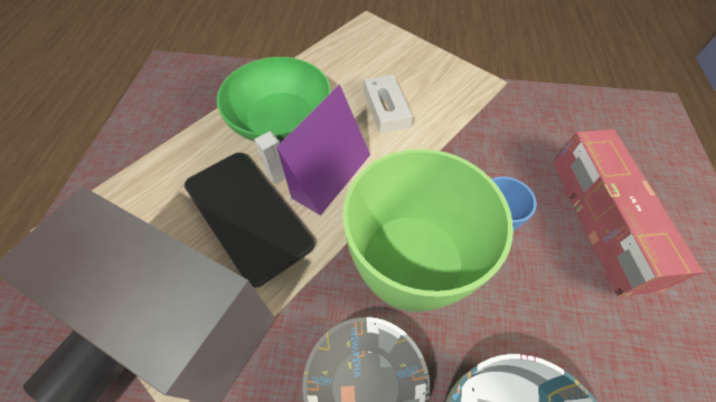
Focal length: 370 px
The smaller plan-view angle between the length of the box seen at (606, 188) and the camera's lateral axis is 84°.
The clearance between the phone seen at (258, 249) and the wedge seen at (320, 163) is 0.009 m.
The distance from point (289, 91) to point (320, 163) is 0.145 m.
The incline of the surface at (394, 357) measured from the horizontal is 58°.
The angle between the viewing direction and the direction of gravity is 32°.
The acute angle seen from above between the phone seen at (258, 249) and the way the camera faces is 38°.
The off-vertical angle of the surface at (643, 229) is 90°.
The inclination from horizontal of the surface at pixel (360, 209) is 82°.
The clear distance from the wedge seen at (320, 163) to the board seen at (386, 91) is 0.032 m.
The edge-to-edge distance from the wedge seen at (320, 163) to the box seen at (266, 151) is 0.019 m.
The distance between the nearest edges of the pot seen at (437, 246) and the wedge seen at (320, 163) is 0.052 m.
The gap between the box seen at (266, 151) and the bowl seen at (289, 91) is 0.008 m.
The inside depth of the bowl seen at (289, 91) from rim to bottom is 0.033 m.
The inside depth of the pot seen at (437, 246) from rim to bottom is 0.083 m.
